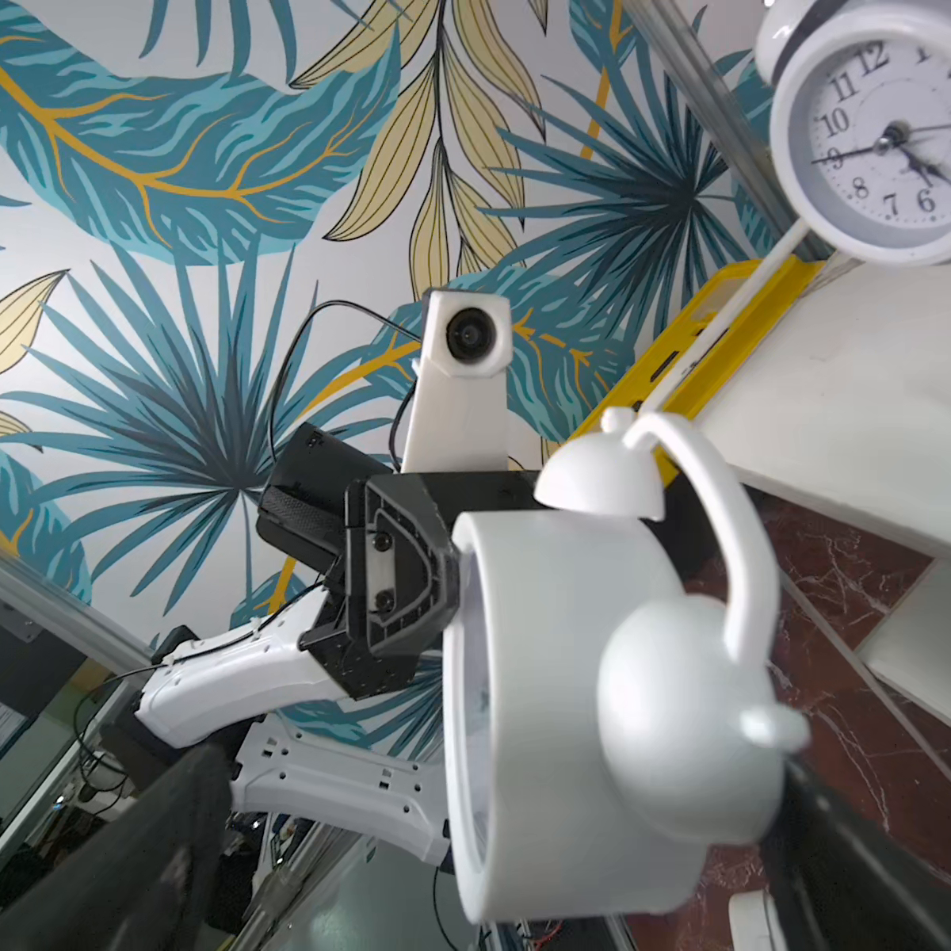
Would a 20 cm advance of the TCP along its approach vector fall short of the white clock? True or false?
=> False
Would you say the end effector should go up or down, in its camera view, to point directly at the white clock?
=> Up
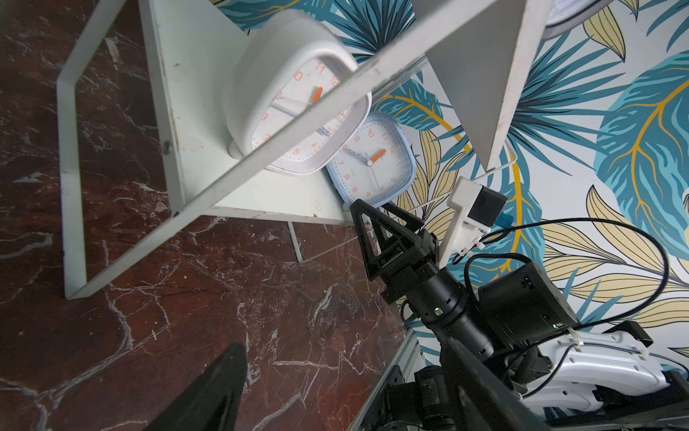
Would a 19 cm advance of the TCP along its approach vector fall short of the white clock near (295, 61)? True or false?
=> False
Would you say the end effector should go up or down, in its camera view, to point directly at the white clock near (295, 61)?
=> Up
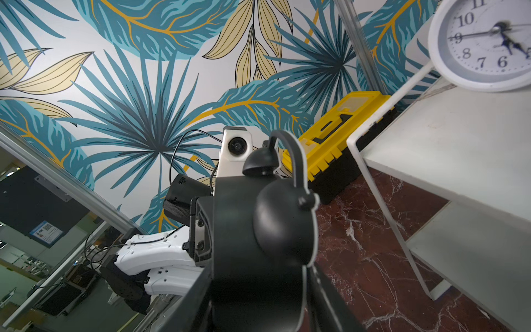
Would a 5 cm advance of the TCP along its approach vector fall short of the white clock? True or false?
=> True
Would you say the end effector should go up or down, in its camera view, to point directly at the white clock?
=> Up
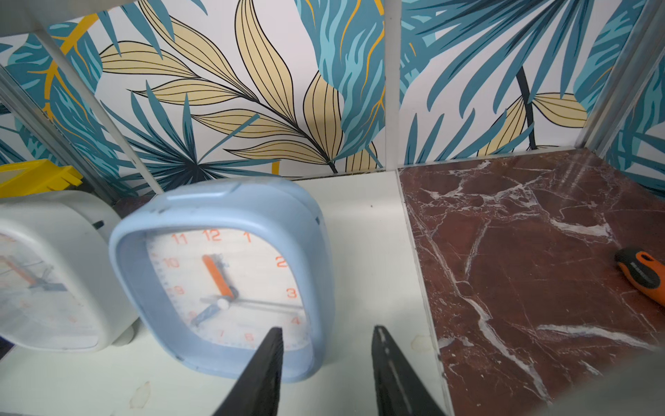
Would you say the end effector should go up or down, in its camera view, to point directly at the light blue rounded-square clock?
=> Up
